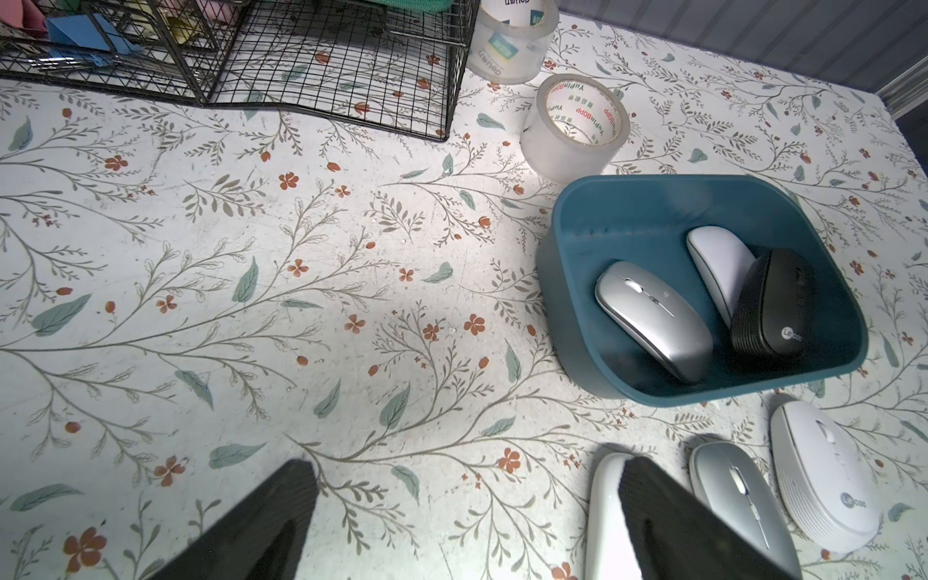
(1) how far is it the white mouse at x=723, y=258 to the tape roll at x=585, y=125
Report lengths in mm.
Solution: 186
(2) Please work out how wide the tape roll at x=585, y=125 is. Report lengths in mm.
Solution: 89
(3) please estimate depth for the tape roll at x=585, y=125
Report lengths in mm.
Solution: 357
